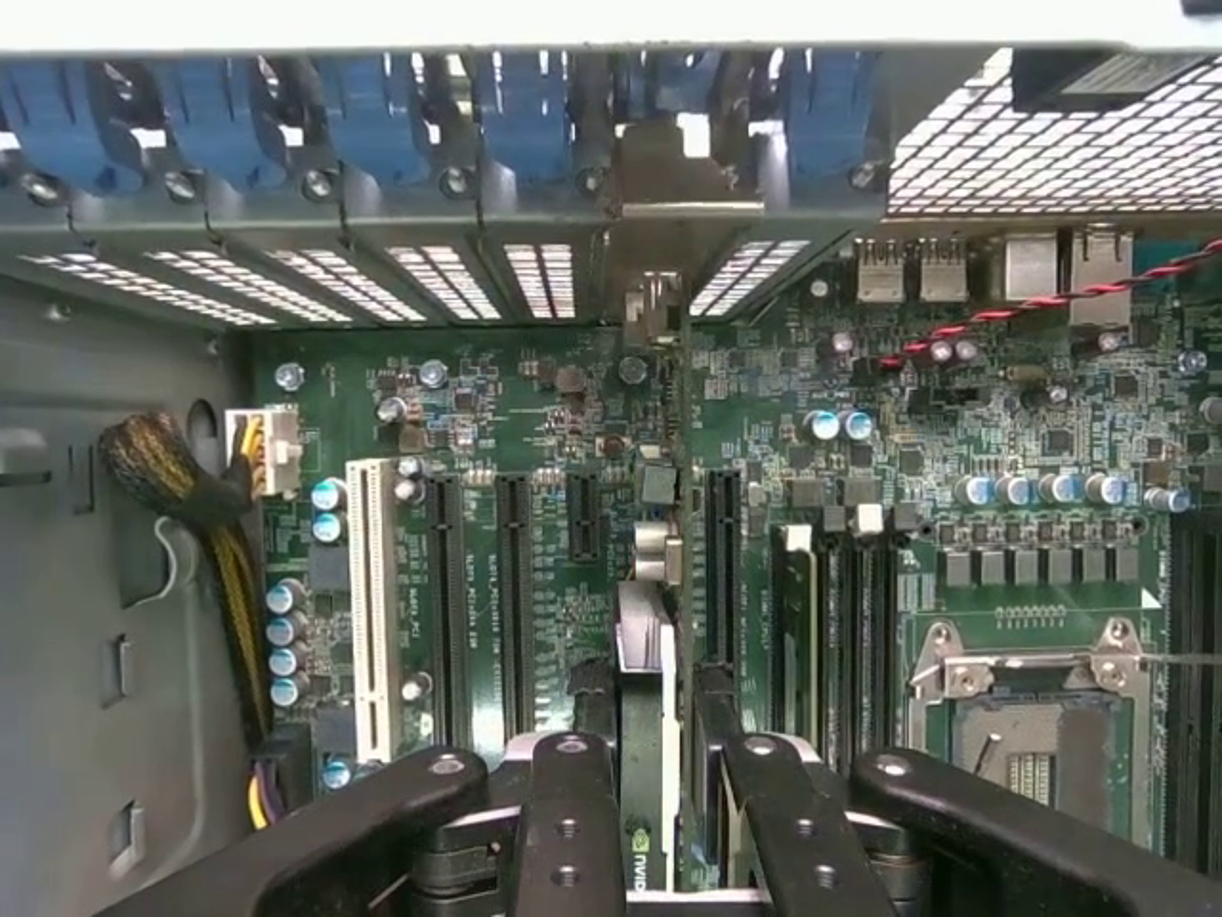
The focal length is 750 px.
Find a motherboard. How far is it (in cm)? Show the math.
Position in the image: (919, 553)
Edge pixels: (264, 503), (1171, 564)
Span in the image = √((1171 - 264)² + (564 - 503)²) = 909 px
Actual span ≈ 27.6 cm
Depth = focal length × actual span / span in the image = 750 × 27.6 / 909 = 22.8 cm
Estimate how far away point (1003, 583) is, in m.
0.22
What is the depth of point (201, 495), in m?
0.16
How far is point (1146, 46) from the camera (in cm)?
7.4
